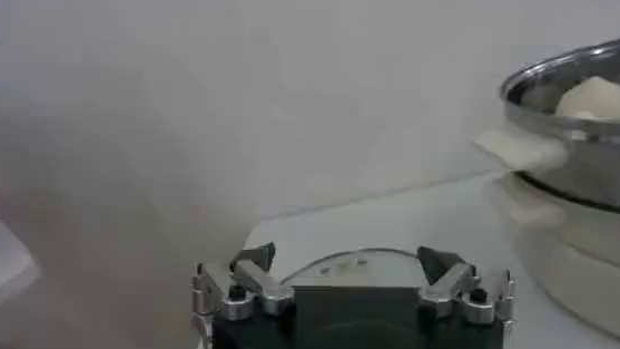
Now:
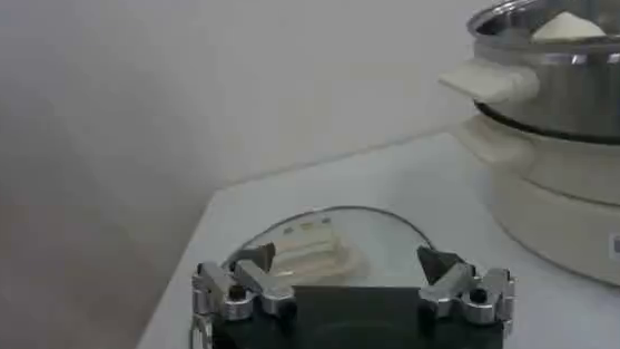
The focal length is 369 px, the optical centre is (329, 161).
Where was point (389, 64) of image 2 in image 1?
[422, 111]
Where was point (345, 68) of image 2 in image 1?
[381, 114]
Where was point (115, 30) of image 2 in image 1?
[172, 78]
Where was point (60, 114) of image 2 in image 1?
[118, 150]
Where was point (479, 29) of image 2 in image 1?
[509, 93]
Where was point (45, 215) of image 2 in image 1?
[97, 241]
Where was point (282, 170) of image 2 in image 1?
[317, 207]
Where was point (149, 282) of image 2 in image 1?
[186, 309]
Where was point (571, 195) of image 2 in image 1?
[603, 258]
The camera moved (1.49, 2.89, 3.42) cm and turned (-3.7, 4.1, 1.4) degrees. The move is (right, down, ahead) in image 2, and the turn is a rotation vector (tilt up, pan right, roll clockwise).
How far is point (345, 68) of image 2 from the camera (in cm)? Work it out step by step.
In image 1: (381, 114)
Lens distortion: small
Without the rotation = (381, 114) rotated by (3.7, -4.1, -1.4) degrees = (353, 89)
Shift in y = 89 − 68 = 21 px
Pixels from centre = 89 − 161 = -72 px
Depth = (focal length × move down − pixels from centre × move ahead) ÷ shift = (369 × 2.89 − (-72) × 3.42) ÷ 21 = (1066.41 − (-246.24)) ÷ 21 = 1312.65 ÷ 21 = 62.5 cm
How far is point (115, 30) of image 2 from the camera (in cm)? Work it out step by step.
In image 1: (172, 78)
Lens distortion: small
Without the rotation = (172, 78) rotated by (3.7, -4.1, -1.4) degrees = (134, 54)
Shift in y = 54 − 30 = 24 px
Pixels from centre = 54 − 161 = -107 px
Depth = (focal length × move down − pixels from centre × move ahead) ÷ shift = (369 × 2.89 − (-107) × 3.42) ÷ 24 = (1066.41 − (-365.94)) ÷ 24 = 1432.35 ÷ 24 = 59.7 cm
